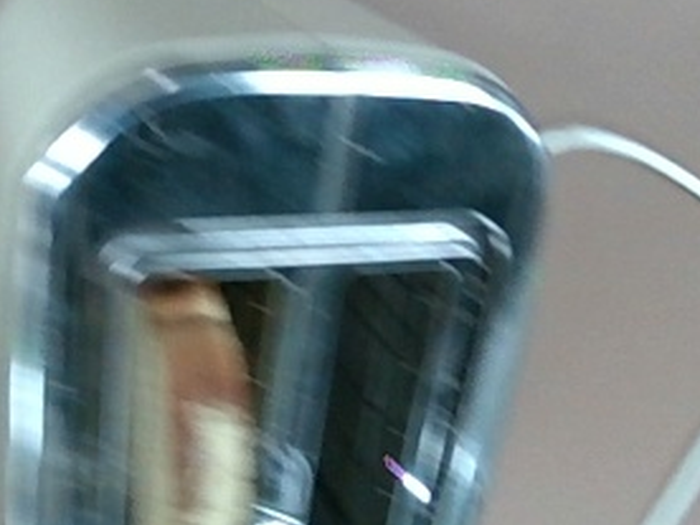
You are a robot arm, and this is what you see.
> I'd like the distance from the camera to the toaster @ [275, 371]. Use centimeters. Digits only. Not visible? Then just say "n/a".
27.7
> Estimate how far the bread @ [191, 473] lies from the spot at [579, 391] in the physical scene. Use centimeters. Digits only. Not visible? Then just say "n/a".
39.4
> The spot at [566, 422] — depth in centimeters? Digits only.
60.6
